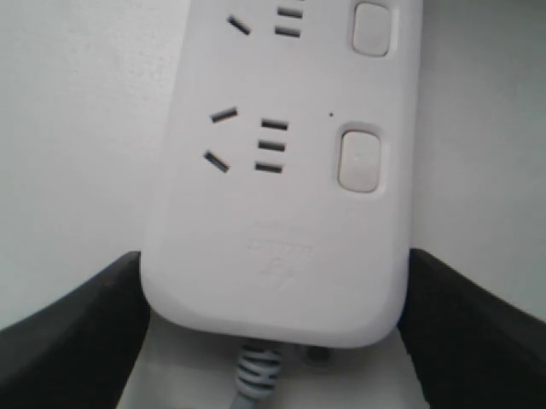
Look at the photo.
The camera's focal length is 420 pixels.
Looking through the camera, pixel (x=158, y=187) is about 108 mm away.
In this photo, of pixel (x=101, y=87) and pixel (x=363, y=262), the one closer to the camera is pixel (x=363, y=262).
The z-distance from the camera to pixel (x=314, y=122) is 114 mm.
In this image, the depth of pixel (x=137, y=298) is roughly 117 mm.
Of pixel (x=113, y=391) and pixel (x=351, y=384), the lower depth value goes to pixel (x=113, y=391).
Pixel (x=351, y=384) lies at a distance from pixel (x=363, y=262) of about 47 mm.
